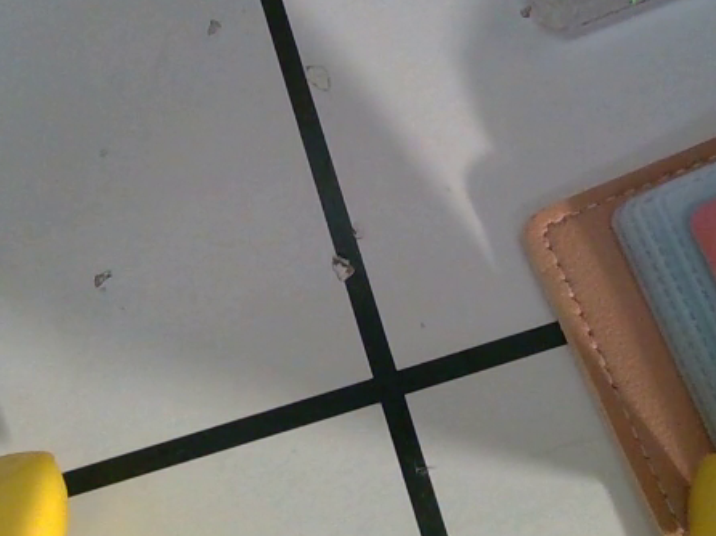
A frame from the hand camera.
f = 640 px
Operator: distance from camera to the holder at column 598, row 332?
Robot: It's roughly 0.101 meters from the lens.
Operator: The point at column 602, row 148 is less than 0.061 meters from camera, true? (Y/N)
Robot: N
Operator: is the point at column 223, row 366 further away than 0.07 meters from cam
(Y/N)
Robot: Y
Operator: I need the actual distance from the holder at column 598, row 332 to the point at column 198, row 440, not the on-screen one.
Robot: That's roughly 0.066 meters.
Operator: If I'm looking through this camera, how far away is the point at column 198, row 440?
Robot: About 0.103 meters from the camera.
